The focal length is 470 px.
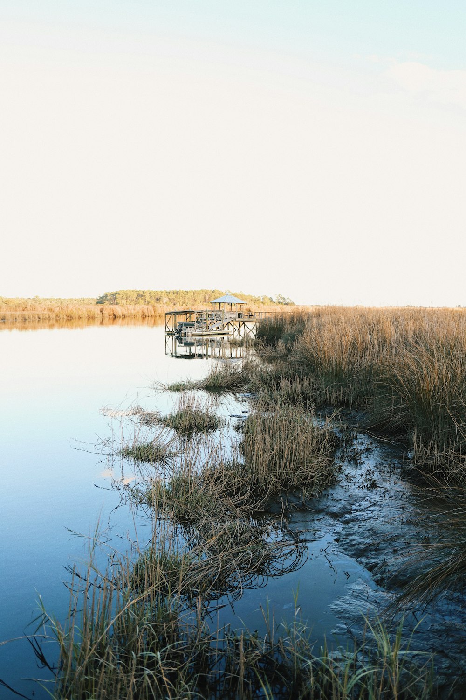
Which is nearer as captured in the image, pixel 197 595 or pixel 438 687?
pixel 438 687

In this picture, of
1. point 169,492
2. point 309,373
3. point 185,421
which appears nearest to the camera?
point 169,492

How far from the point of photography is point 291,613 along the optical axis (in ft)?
8.04

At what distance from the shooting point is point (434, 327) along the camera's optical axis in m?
6.55

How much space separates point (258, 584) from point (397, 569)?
81cm

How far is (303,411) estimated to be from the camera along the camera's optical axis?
228 inches

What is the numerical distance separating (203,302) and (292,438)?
75.4 m

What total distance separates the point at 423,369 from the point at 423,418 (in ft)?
1.65

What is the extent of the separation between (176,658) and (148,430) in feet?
15.0

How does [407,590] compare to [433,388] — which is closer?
[407,590]

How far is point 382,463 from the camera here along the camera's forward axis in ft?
15.6

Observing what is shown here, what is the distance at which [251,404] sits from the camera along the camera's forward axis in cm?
778

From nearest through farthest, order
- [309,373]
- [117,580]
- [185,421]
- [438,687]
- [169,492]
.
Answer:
[438,687], [117,580], [169,492], [185,421], [309,373]

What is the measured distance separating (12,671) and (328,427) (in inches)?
149

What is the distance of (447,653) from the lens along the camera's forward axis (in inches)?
78.4

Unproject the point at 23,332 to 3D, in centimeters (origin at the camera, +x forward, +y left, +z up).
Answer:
(2645, 1185, 99)

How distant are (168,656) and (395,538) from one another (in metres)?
1.71

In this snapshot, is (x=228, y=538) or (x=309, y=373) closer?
(x=228, y=538)

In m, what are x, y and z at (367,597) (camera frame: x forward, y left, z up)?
(2.53, -0.73, -1.34)

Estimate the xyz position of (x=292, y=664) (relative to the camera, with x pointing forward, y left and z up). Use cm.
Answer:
(201, -26, -135)

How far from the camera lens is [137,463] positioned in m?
5.24

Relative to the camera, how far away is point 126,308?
46.9 meters

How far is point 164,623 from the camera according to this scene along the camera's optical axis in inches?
85.4
